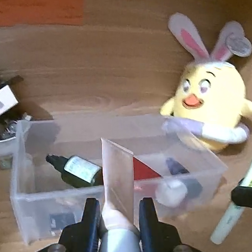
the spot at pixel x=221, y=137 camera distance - 37.4cm.
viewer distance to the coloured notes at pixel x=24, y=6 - 33.9cm.
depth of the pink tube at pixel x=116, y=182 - 13.4cm.
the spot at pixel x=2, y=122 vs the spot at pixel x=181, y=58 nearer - The spot at pixel x=2, y=122.
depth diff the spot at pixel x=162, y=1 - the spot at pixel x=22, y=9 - 8.1cm.
